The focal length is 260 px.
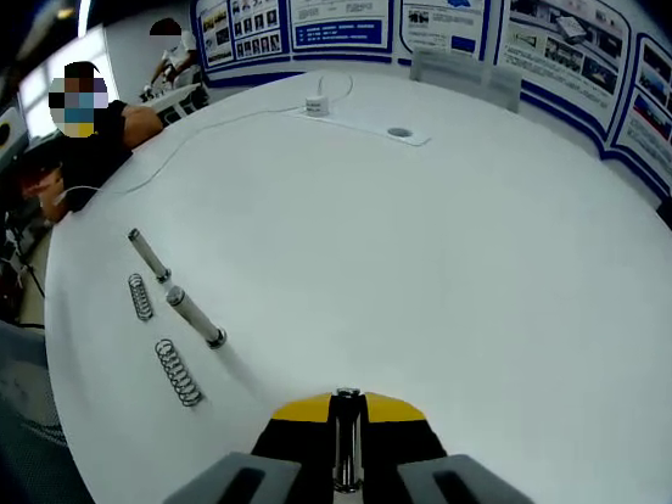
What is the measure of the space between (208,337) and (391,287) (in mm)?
133

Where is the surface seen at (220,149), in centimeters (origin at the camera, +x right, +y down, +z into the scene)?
(-19.5, -17.7, 38.1)

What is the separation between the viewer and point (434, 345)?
0.150m

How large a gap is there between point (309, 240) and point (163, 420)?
18.6 cm

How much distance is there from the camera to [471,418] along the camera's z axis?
0.374 ft

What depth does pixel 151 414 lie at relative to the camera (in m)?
0.119

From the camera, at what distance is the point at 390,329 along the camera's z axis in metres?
0.160

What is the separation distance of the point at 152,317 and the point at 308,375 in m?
0.145

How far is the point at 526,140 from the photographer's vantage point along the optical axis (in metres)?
0.421

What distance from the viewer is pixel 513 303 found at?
165mm

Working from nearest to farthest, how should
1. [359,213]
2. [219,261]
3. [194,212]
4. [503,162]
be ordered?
[219,261]
[359,213]
[194,212]
[503,162]

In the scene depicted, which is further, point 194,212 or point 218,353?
point 194,212

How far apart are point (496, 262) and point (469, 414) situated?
0.435 ft

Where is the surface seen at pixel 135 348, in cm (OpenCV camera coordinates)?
(-16.8, 7.4, 15.3)

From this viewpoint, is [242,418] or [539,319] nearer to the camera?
[242,418]

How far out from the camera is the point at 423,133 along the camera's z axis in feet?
1.248

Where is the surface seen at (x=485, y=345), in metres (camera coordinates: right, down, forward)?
(0.102, 0.062, 0.146)

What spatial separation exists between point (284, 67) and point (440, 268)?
316.7cm

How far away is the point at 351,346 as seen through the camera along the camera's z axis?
0.506ft

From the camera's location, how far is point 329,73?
2.864ft

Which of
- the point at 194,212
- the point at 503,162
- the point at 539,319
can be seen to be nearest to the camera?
the point at 539,319

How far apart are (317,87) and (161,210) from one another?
1.991ft

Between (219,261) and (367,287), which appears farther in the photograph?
(219,261)
